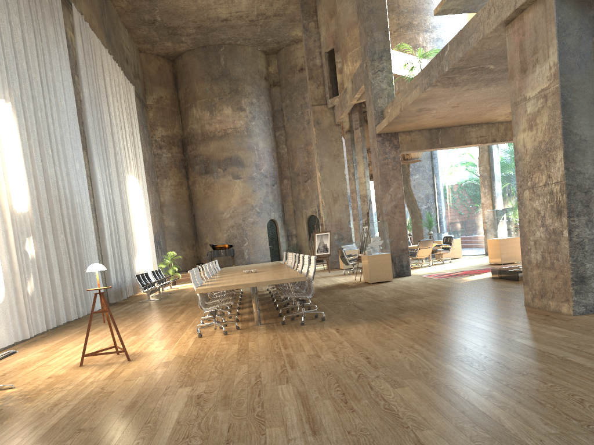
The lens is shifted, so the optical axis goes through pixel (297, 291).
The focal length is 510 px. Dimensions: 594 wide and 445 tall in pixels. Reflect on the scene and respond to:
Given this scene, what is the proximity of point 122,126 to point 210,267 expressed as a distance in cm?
1043

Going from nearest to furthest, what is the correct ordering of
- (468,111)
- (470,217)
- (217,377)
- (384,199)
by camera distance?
(217,377) < (468,111) < (384,199) < (470,217)

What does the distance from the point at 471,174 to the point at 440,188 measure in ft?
26.3

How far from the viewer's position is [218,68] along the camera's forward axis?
84.7ft

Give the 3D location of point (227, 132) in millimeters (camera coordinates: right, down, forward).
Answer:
(-3582, -8126, 26126)

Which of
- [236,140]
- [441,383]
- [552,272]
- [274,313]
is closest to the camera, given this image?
[441,383]

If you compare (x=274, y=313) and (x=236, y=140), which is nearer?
(x=274, y=313)

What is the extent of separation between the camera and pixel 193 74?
2613 cm

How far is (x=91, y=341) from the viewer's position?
28.0 ft

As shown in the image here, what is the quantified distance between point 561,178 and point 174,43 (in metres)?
23.6

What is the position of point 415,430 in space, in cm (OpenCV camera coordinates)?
(76, 88, 324)

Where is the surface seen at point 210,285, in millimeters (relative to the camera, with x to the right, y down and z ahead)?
(-1286, -81, 7611)

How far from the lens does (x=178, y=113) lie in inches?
1080

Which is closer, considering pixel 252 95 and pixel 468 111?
pixel 468 111

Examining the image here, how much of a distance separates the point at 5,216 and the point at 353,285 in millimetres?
7755

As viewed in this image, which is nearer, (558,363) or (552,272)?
(558,363)

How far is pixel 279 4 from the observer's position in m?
22.2

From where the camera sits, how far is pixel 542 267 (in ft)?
22.1

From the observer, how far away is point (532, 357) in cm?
461

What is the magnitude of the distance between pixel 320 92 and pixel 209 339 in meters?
15.4

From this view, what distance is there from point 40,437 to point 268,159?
81.2 ft

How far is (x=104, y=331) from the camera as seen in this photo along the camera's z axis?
9663 mm

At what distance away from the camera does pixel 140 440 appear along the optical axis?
3.63m
